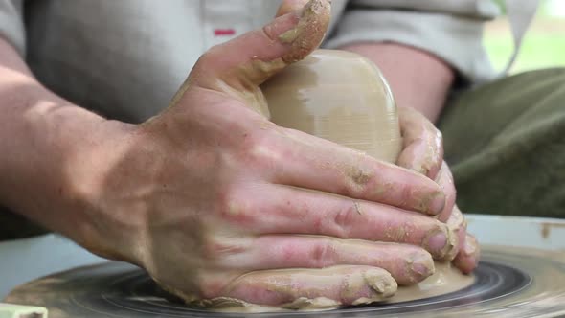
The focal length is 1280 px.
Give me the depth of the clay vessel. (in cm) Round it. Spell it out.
Fifty-eight centimetres.

